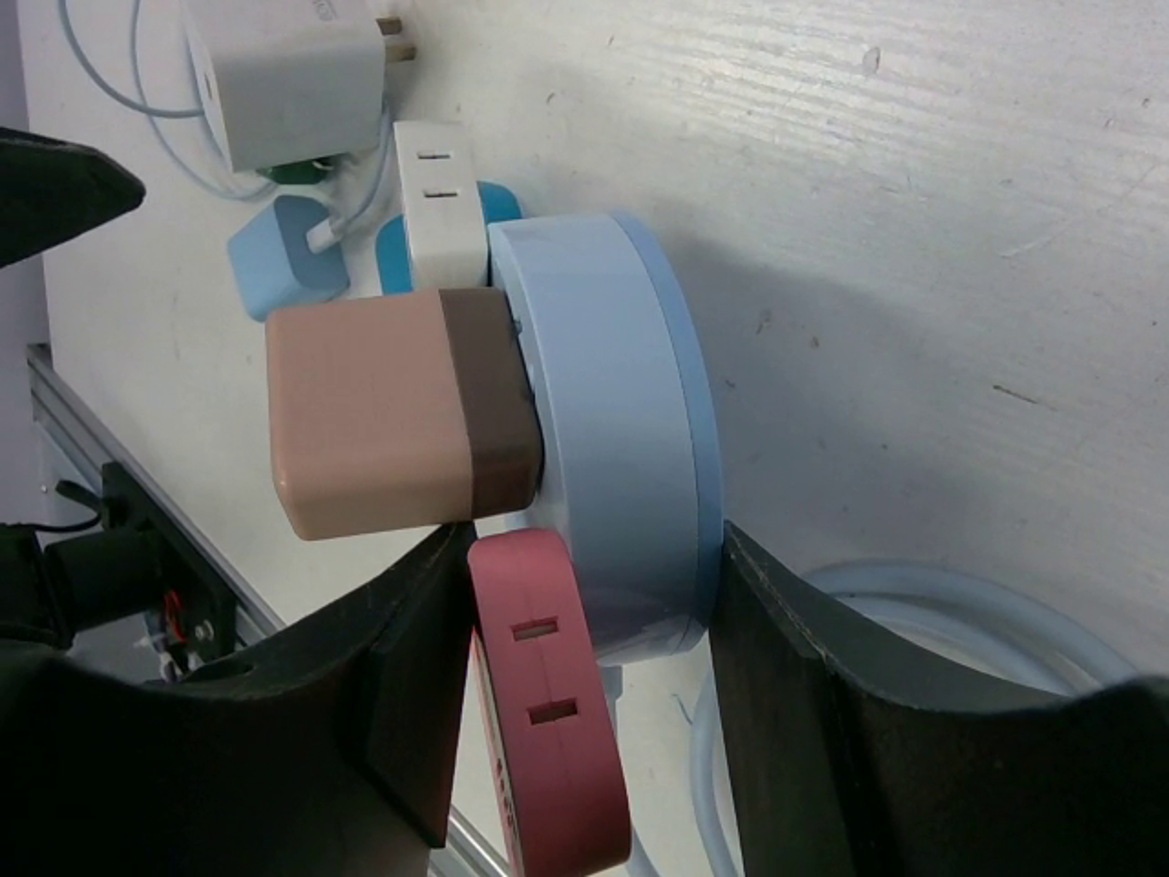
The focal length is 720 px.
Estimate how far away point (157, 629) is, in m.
0.539
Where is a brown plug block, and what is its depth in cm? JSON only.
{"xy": [404, 424], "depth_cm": 12.1}
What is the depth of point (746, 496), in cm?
20.6
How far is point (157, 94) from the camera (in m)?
0.398
